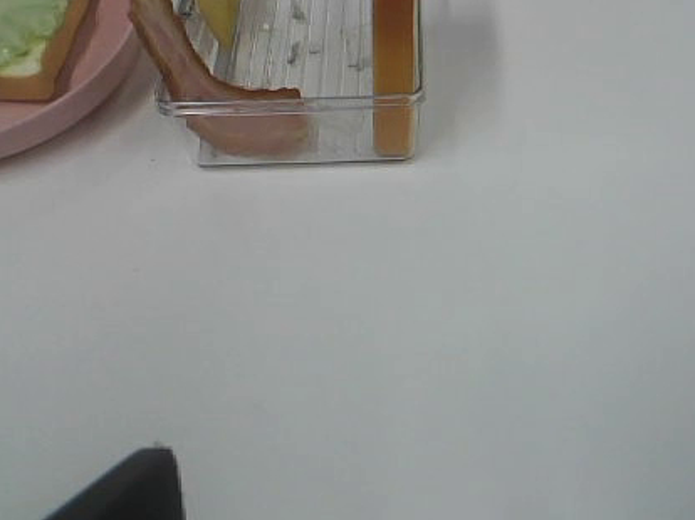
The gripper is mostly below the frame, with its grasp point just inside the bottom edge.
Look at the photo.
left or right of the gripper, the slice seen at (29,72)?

Left

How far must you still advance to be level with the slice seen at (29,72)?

37.3 centimeters

